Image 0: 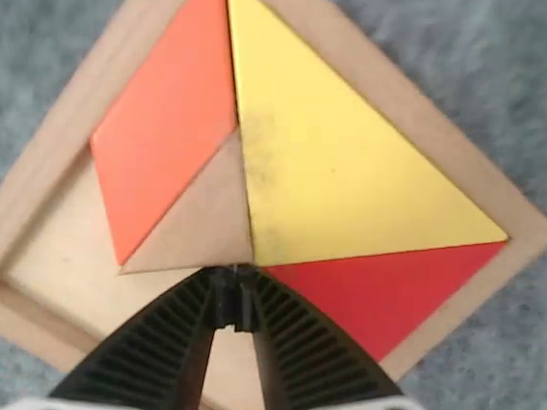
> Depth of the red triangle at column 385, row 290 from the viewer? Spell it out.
twelve centimetres
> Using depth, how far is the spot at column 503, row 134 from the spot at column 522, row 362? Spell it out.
eight centimetres
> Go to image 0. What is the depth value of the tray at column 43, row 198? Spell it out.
eleven centimetres
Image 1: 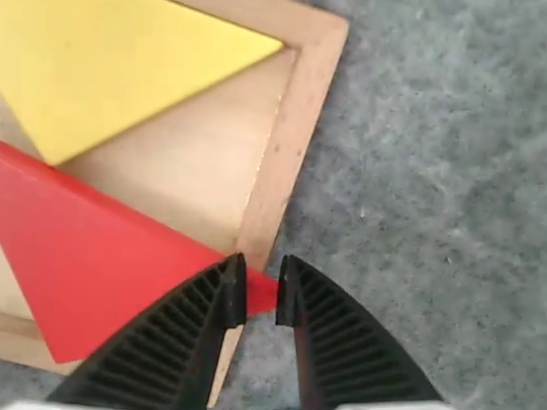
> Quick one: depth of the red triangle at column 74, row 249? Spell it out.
twelve centimetres
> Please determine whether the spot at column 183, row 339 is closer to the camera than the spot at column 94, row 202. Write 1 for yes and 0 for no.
1
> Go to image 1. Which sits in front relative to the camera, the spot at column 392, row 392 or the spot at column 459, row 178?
the spot at column 392, row 392
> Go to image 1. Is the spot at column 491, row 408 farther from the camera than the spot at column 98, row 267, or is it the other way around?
the spot at column 491, row 408
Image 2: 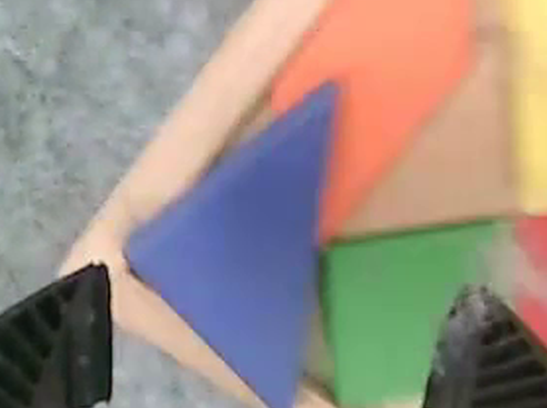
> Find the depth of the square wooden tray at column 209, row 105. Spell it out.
sixteen centimetres
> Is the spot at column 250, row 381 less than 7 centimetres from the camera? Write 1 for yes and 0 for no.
0
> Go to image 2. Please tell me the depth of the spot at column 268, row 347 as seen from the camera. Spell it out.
seventeen centimetres
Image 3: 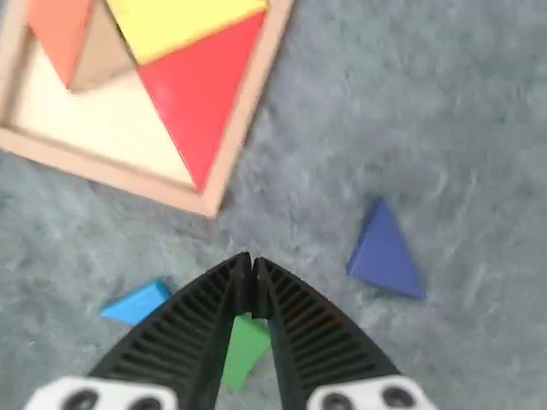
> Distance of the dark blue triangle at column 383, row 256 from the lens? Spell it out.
twenty-one centimetres
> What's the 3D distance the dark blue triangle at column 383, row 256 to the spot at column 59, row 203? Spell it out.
seventeen centimetres
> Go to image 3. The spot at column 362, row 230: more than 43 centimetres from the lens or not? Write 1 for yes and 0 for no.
0
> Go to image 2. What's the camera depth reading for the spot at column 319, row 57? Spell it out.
sixteen centimetres
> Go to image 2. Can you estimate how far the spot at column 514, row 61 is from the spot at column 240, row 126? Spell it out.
five centimetres
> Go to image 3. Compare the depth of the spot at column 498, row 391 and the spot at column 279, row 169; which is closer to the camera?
the spot at column 279, row 169
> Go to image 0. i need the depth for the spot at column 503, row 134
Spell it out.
twelve centimetres
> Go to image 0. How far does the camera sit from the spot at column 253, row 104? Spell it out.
ten centimetres
